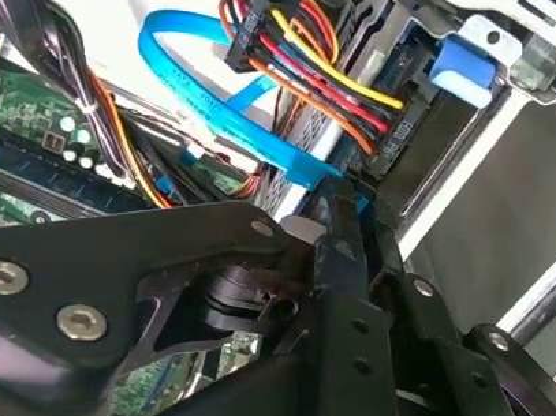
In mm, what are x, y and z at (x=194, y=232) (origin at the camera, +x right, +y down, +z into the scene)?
(-15, 5, 100)

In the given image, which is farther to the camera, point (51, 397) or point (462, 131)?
point (462, 131)

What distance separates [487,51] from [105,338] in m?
0.118

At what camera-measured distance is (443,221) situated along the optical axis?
29.2cm

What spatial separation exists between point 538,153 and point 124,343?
212 millimetres

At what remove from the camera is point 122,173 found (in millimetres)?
283

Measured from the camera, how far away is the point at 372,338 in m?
0.087

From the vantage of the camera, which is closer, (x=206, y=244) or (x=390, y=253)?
(x=206, y=244)

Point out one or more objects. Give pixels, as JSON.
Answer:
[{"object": "flat blue cable", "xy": [208, 98]}]

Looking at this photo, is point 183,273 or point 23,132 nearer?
point 183,273

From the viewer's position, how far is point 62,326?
6.8cm

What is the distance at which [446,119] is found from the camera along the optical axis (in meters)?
0.155

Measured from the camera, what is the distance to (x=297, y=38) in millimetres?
148

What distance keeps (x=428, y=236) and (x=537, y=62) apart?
0.542ft

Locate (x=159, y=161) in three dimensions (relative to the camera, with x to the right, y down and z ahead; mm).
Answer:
(-56, -21, 261)

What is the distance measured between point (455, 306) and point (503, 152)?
81mm

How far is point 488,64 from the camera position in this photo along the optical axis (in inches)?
5.66

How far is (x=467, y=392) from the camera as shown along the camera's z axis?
3.35 inches
